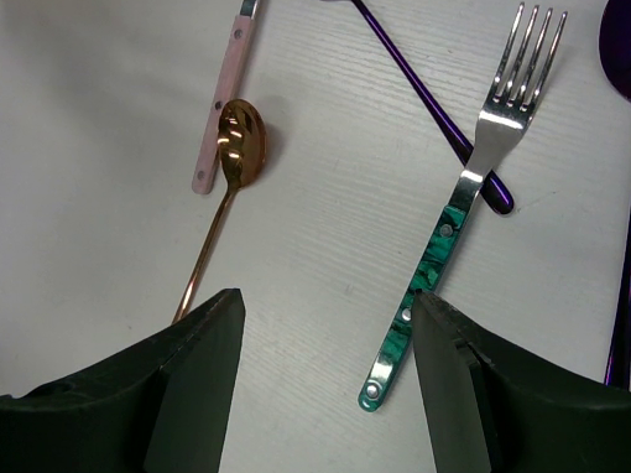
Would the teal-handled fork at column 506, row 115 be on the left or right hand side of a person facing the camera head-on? left
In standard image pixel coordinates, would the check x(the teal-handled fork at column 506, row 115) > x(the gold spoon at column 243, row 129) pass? yes
